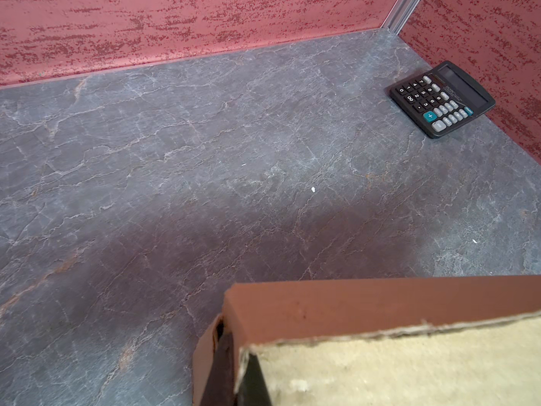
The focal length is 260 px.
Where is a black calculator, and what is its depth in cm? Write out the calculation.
Location: (443, 99)
Edge pixels: (427, 72), (458, 128)
Apparent size = sqrt((458 - 427)^2 + (128 - 72)^2) = 64 px
Physical size ≈ 12.1 cm
Depth = focal length * physical size / apparent size = 260 * 12.1 / 64 = 49.2 cm
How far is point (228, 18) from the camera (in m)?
0.439
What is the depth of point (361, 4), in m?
0.561
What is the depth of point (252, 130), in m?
0.380
